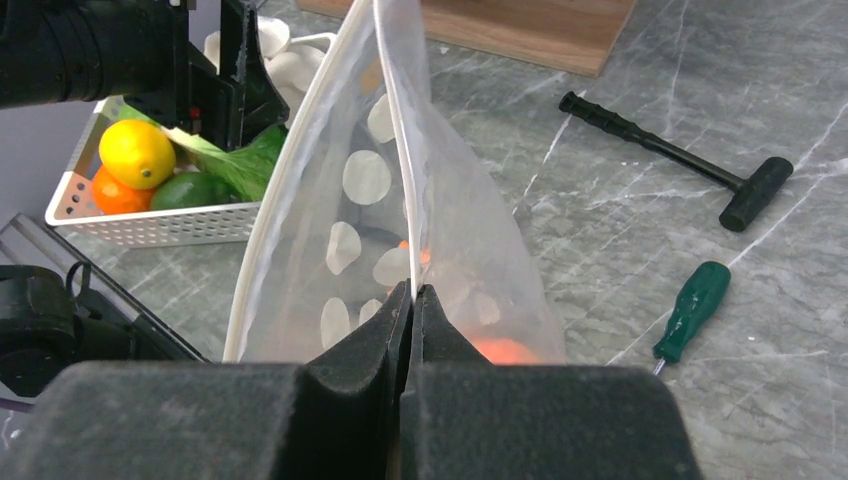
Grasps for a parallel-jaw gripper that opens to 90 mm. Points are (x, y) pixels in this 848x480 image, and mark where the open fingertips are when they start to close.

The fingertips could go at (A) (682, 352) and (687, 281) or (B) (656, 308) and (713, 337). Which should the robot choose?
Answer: B

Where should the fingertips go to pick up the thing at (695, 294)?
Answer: [[655, 301], [715, 336]]

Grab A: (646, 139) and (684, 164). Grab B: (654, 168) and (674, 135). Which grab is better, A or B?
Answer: B

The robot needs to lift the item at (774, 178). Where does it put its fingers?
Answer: [[645, 159], [666, 136]]

